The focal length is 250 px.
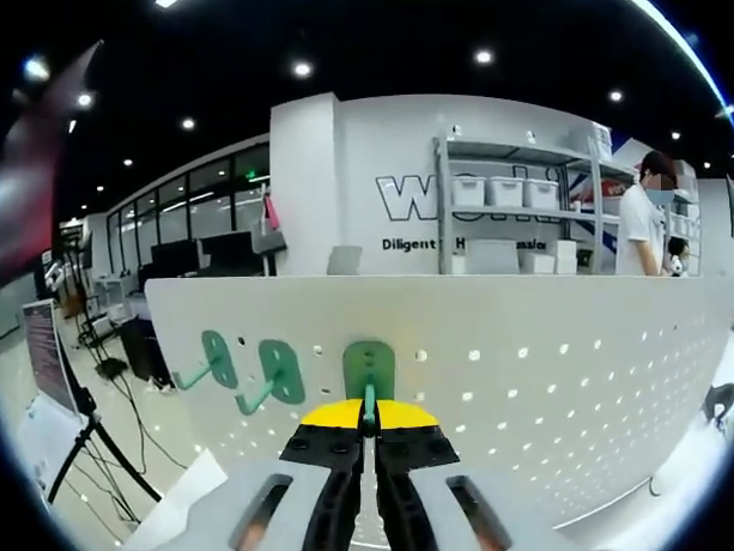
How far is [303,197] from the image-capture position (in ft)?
7.594

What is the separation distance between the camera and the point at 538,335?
100 millimetres

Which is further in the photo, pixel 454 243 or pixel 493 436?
pixel 454 243

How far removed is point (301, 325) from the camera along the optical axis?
0.402 ft

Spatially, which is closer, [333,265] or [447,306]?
[447,306]

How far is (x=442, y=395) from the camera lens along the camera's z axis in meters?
0.116

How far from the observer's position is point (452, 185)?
1.791m

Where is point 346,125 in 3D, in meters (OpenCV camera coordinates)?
(-0.221, -1.619, 2.376)

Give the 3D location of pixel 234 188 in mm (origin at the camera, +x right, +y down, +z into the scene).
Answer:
(-1905, -1256, 3127)

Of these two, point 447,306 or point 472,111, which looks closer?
point 447,306

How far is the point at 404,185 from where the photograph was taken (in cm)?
239.8

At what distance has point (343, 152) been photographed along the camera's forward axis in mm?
2438

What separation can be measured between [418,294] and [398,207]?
2465mm

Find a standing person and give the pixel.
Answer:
(643, 232)

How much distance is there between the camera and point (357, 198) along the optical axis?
2.507 metres

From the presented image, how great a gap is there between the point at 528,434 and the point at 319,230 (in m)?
2.362

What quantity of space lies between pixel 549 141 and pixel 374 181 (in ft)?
6.845

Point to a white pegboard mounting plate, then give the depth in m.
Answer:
[558, 382], 0.101 m

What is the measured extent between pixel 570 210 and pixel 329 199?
2559mm
